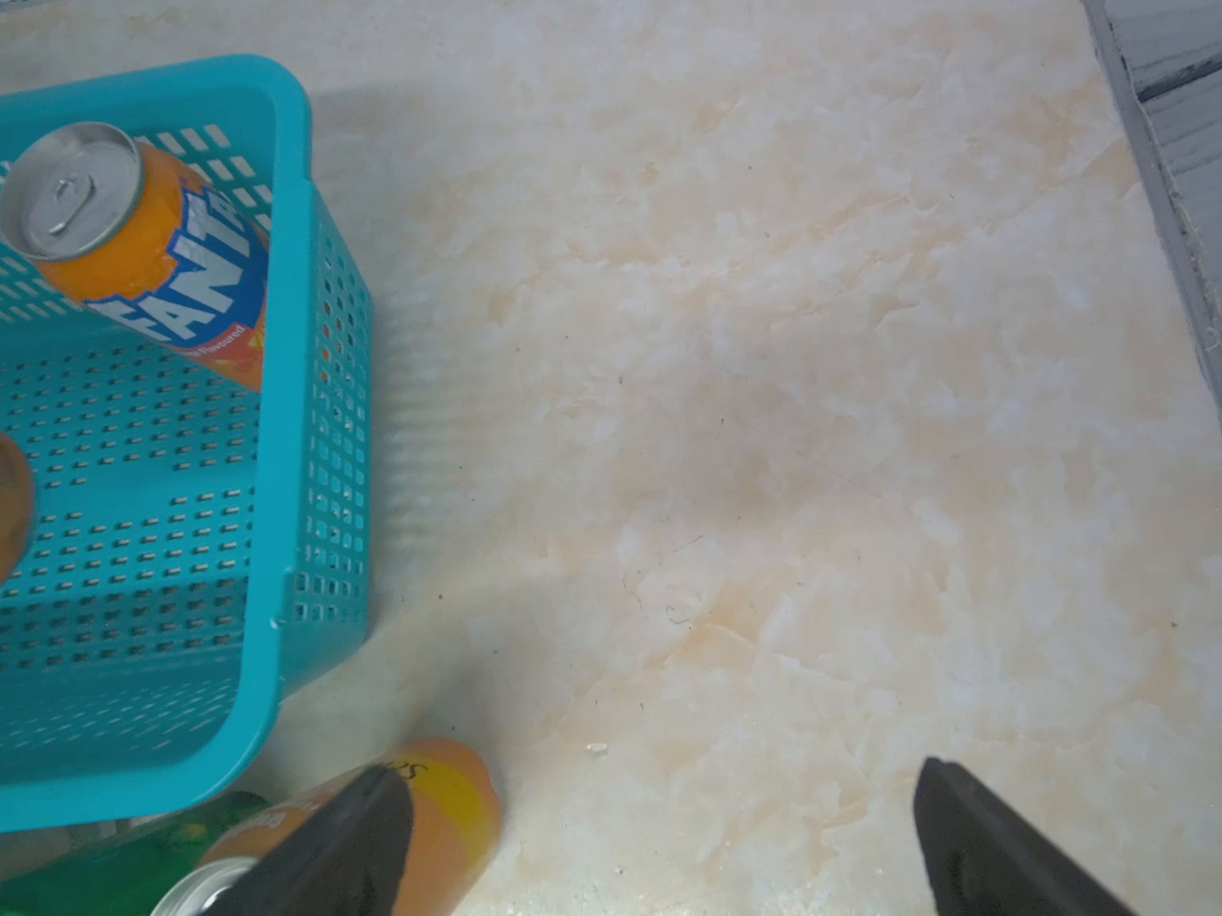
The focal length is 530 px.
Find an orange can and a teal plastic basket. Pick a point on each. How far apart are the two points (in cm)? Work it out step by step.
Orange can: pixel (120, 224), depth ≈ 18.9 cm
Teal plastic basket: pixel (99, 691), depth ≈ 25.7 cm
Offset in the image plane ≈ 19.8 cm
Depth offset = 25.7 − 18.9 = 6.8 cm
Total distance = √(offset in the image plane² + depth offset²) = √(19.8² + 6.8²) = 20.9 cm
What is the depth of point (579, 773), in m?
0.248
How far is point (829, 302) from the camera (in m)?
0.284
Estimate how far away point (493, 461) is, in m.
0.281
